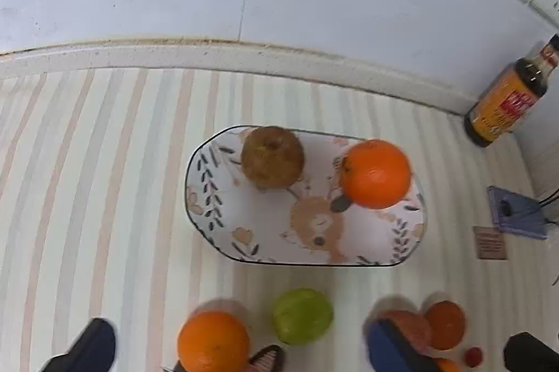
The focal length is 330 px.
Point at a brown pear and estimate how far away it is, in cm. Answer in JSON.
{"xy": [271, 157], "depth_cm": 31.2}
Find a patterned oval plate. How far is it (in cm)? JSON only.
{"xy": [346, 248], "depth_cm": 34.4}
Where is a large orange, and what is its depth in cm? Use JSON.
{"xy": [374, 174], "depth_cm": 30.8}
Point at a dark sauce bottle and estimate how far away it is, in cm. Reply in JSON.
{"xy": [509, 101], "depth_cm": 34.1}
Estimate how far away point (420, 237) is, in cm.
33.9
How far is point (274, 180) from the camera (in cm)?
32.2
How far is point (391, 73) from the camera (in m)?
0.410
